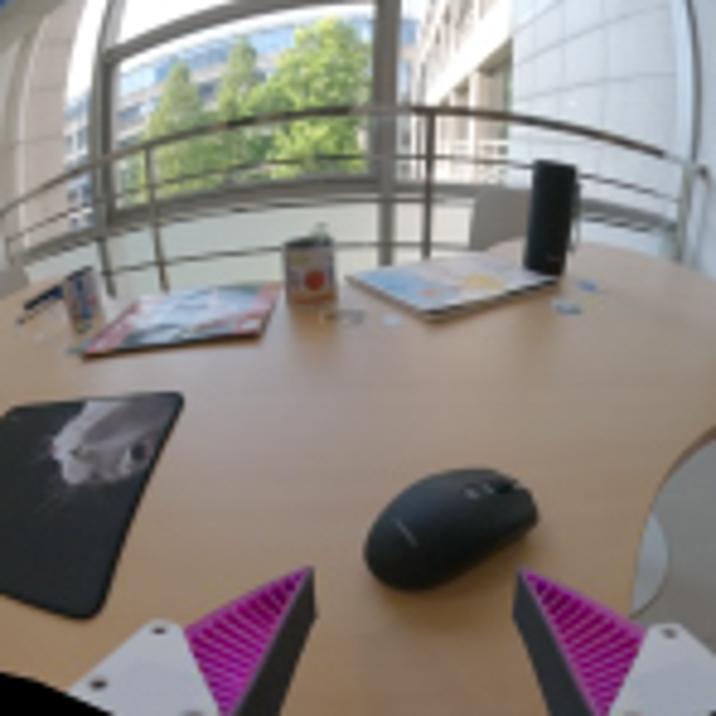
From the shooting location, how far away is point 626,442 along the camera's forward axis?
0.984 ft

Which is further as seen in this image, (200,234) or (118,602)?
(200,234)

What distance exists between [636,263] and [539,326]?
571 millimetres

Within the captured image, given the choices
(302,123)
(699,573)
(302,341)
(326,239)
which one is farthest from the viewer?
(302,123)

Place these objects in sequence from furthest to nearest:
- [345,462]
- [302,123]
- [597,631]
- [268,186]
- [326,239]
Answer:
[268,186] → [302,123] → [326,239] → [345,462] → [597,631]

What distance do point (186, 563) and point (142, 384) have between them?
252 millimetres

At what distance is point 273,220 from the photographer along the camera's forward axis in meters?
1.89

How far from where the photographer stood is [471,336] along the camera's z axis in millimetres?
477

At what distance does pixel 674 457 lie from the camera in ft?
0.91

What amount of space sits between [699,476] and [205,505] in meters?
1.87

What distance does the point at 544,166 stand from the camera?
621 millimetres

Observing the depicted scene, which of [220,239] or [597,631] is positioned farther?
[220,239]

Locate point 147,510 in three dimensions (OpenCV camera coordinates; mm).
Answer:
(-157, 103, 267)

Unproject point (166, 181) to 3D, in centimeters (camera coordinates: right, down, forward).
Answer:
(-95.5, -89.3, 179.4)

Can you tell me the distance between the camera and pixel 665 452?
0.28 metres

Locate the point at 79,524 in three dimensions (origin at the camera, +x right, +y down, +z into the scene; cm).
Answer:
(-21.6, 11.3, 24.7)

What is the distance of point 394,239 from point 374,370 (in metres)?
1.58

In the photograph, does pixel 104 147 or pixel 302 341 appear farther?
pixel 104 147

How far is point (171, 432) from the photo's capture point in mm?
344

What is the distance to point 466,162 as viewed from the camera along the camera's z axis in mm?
1670

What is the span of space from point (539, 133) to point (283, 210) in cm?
122.4

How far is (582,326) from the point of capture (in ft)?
1.65

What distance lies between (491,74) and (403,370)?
2.01 metres
